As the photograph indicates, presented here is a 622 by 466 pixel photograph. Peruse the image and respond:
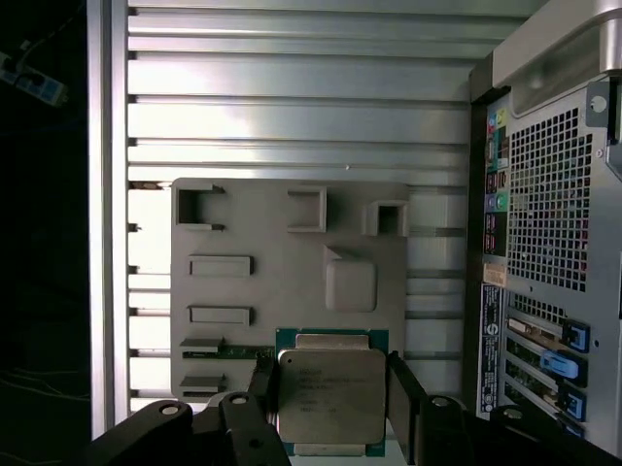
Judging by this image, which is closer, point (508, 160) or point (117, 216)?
point (508, 160)

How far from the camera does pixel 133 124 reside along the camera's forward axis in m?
0.35

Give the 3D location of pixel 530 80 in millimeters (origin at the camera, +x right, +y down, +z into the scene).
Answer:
(164, -119, 283)

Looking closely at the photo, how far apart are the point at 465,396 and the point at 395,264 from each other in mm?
140

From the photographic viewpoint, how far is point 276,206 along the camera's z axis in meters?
0.35

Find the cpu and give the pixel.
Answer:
(328, 396)

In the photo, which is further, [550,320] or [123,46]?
[123,46]

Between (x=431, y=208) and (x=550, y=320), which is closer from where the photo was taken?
(x=550, y=320)

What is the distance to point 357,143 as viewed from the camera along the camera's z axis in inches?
14.06

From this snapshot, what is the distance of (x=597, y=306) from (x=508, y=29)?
0.27 meters

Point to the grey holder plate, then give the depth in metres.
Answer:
[243, 291], 0.356 metres

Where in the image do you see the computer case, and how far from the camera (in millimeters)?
[554,243], 249 millimeters

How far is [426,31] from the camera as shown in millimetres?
353

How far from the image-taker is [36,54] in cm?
115.1

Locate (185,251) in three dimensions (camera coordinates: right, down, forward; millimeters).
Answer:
(-114, 11, 354)

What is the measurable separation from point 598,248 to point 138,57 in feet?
1.28

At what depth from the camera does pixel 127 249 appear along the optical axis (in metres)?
0.36

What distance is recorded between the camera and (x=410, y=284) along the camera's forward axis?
14.35 inches

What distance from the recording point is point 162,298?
0.36m

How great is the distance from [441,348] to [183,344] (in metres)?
0.24
